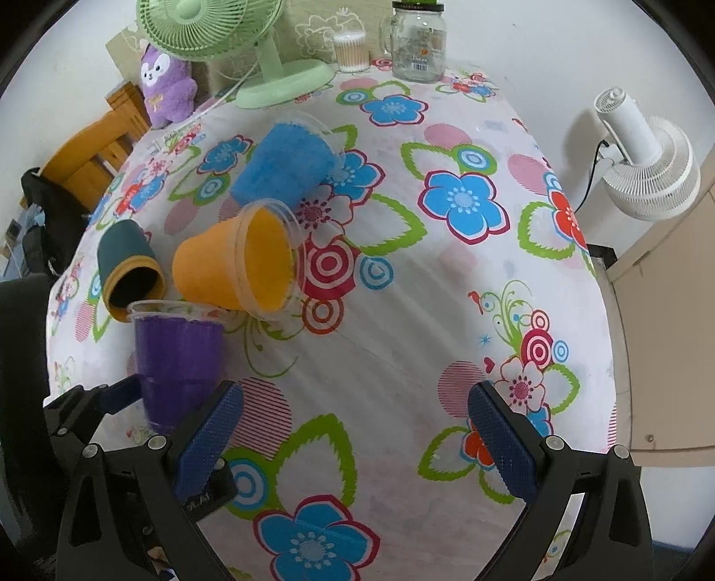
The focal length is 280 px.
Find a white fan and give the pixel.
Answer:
[643,161]

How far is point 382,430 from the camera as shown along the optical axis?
0.524 feet

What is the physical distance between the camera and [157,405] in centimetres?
12.6

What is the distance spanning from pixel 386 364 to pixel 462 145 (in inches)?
9.52

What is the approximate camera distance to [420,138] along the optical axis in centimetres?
25.1

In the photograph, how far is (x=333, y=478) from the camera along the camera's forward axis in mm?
151

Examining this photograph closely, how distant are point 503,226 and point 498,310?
0.078m

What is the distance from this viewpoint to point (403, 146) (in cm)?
24.9

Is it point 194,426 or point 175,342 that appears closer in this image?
point 194,426

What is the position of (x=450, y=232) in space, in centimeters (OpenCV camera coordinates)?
(7.6, -5.8, 20.5)

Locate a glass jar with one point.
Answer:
(418, 39)

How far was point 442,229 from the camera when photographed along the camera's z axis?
20.6 cm

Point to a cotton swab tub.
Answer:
(351, 51)

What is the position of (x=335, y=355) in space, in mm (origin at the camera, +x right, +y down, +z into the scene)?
(-13, 33, 181)

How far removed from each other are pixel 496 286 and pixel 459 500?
15.3cm

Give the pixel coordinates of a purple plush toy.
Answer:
(168,85)

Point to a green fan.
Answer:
(271,62)

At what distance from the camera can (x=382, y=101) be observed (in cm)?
29.1

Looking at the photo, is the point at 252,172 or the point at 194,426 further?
the point at 252,172

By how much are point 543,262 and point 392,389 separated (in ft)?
0.522

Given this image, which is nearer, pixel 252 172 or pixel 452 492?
pixel 452 492

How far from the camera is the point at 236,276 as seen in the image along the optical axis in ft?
0.463
